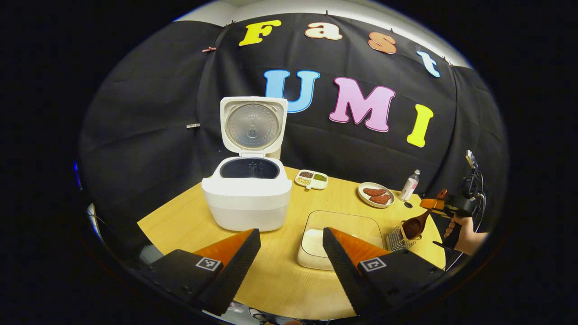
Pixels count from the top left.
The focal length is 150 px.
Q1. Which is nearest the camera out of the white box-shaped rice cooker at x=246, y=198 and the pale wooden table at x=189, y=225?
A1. Going with the white box-shaped rice cooker.

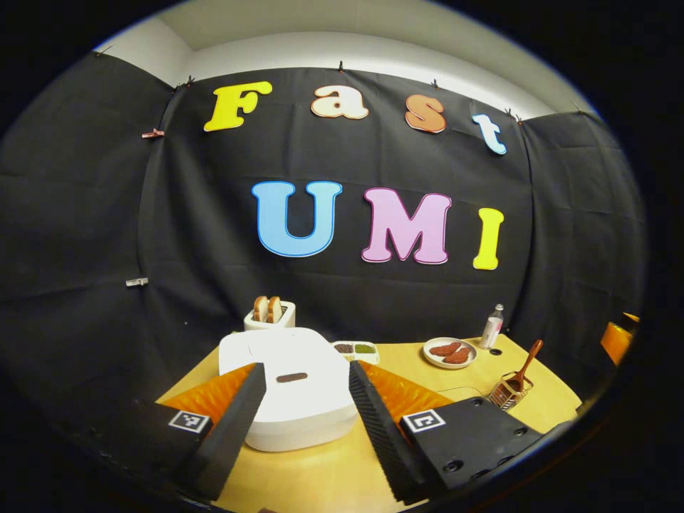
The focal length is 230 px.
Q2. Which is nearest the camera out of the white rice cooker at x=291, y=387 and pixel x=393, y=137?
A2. Going with the white rice cooker at x=291, y=387.

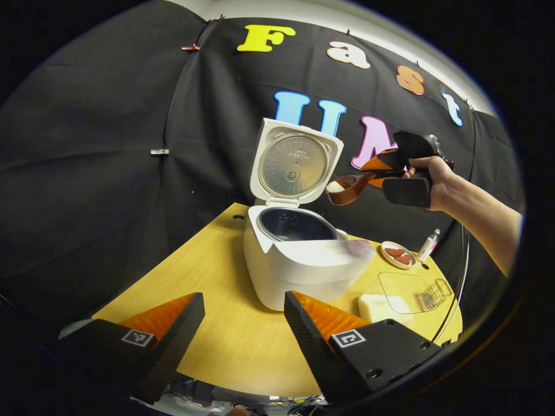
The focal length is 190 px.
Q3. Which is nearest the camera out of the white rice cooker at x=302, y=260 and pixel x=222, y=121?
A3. Going with the white rice cooker at x=302, y=260.

